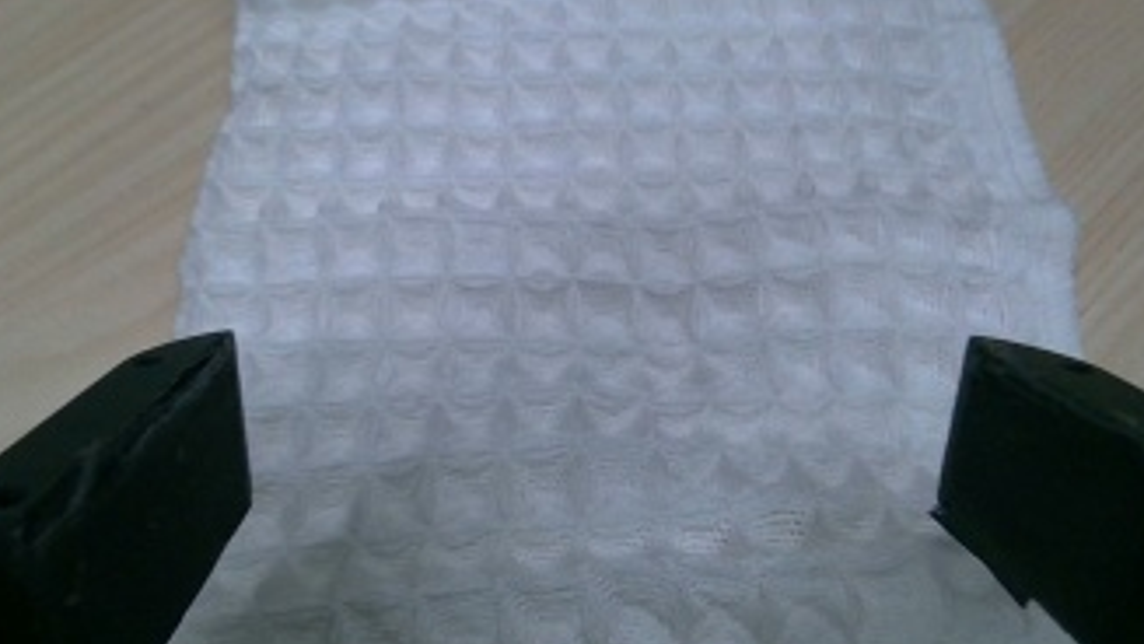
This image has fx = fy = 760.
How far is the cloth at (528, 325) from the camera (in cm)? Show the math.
Real size ≈ 16.4 cm
Endpoints: (176, 325), (1075, 325)
Size in the image = 1075 − 176 = 899 px
Distance = focal length × real size ÷ size in the image = 760 × 16.4 ÷ 899 = 13.9 cm
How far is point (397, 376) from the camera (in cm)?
13.6
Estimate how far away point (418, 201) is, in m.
0.15
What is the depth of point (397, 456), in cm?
13.1
